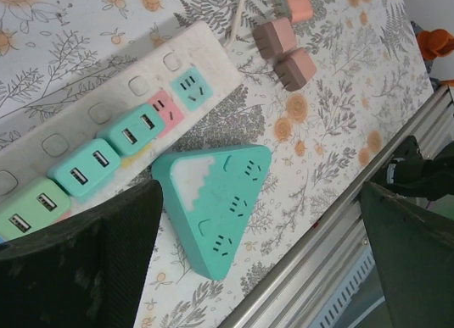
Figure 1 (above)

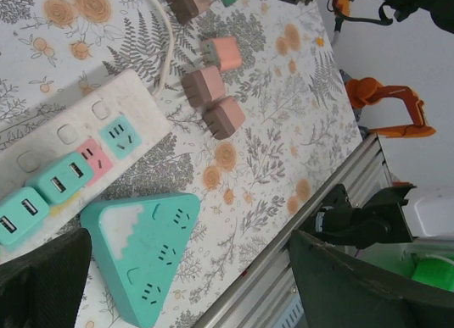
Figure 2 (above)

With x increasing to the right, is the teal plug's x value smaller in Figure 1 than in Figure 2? no
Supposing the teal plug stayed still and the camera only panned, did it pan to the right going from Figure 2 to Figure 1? no
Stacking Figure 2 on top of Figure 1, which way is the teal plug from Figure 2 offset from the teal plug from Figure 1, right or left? left
